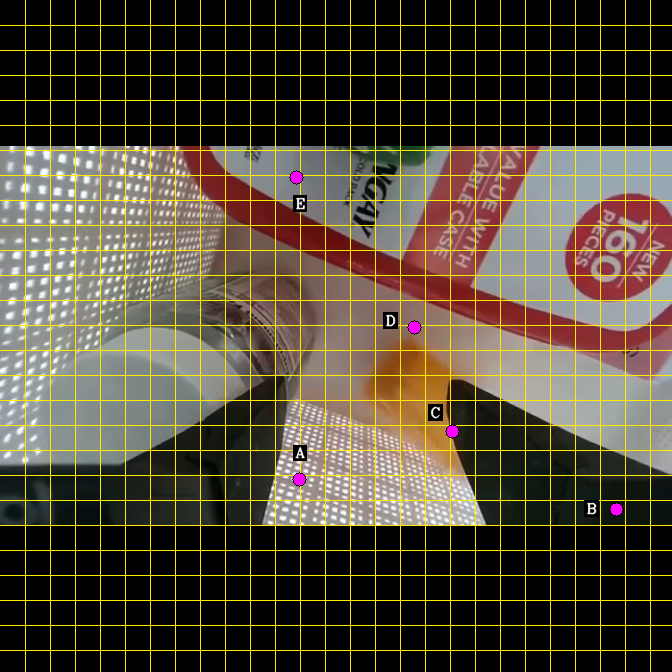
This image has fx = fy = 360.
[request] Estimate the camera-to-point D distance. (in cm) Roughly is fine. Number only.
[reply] 19
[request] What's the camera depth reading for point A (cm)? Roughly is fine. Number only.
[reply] 16
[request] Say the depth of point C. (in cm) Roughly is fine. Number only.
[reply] 10
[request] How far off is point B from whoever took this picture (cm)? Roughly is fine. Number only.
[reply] 5
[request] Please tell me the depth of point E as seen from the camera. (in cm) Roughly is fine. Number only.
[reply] 9
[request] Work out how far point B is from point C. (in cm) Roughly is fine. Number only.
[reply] 5
